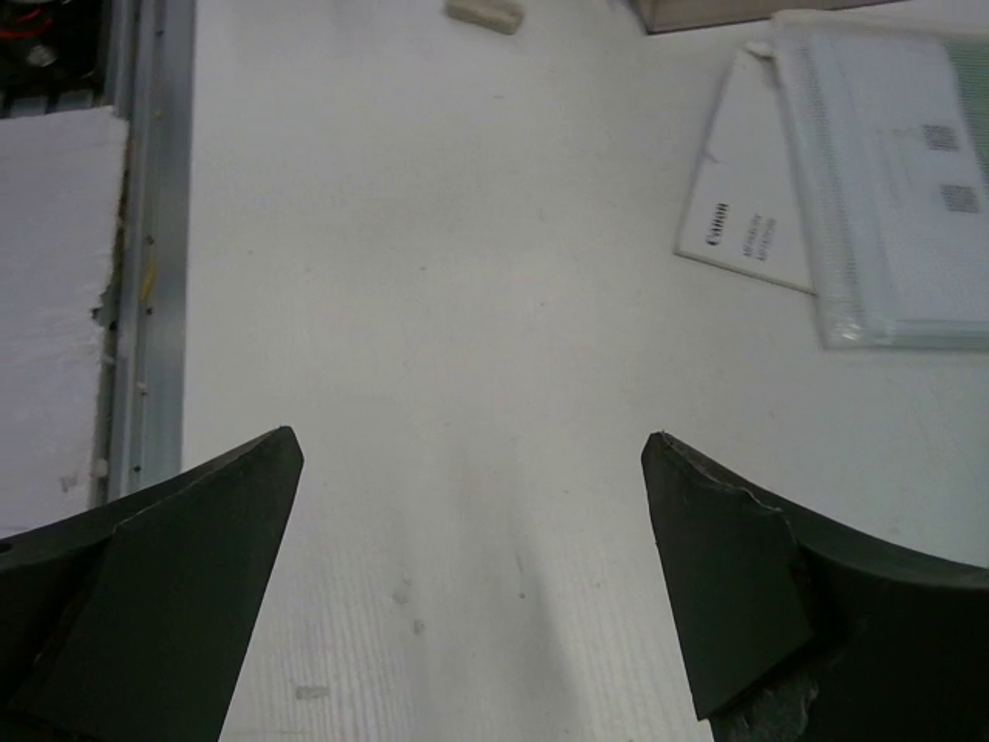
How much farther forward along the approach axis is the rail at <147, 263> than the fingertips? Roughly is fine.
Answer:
~21 centimeters
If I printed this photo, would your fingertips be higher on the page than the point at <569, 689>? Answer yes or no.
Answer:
yes
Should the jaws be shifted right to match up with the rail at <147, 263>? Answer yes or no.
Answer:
no
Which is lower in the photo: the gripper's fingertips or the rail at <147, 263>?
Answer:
the gripper's fingertips
